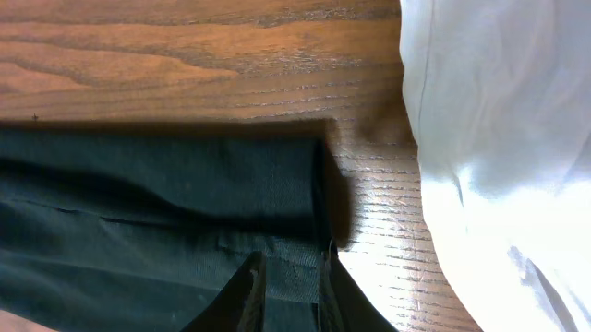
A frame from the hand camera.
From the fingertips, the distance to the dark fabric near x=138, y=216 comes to 0.12 metres.
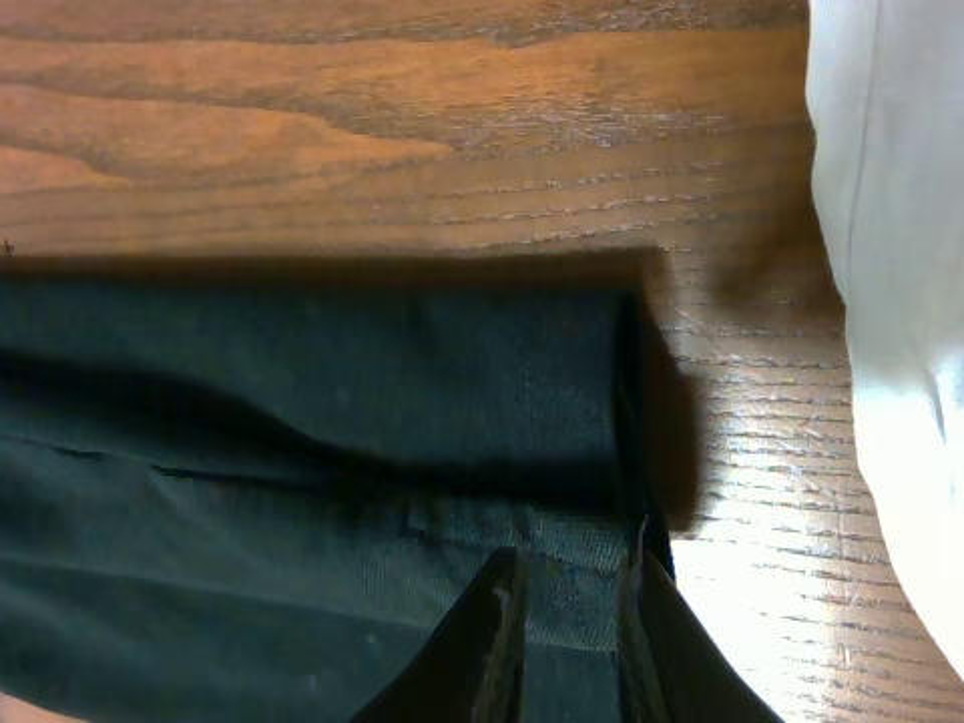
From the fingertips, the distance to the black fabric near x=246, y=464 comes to 0.12 metres.
